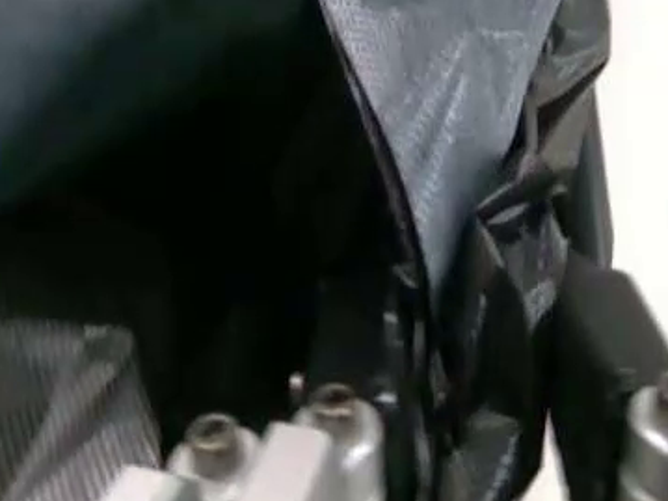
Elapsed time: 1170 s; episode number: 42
Q: How far back from the lens is point column 451, row 257, in inches? Number only.
A: 4.3
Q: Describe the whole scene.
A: Dark, glossy sheet material that looks like a plastic bag fills most of the view, with folds and creases on the right and a very dark hollow on the left. Grey and silver mechanical parts show along the bottom edge, and a bright, pale background is visible at the right. The image is rather blurry.
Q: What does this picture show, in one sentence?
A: It is a blurry close-up of shiny, crumpled black plastic-like material hanging open around a dark space, with metal gripper parts along the bottom.
Q: What is the distance between the camera and the garbage bag at column 441, row 92, in inches? Number only.
A: 4.2
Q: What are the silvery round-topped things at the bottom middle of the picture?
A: Metal gripper hardware
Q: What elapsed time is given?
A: 1170 s
